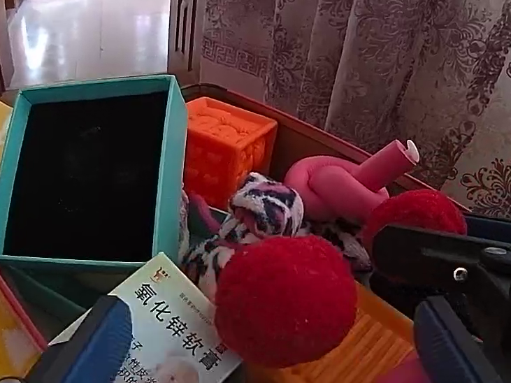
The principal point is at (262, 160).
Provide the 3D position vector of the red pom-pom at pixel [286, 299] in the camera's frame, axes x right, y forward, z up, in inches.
0.1, 4.2, -1.2

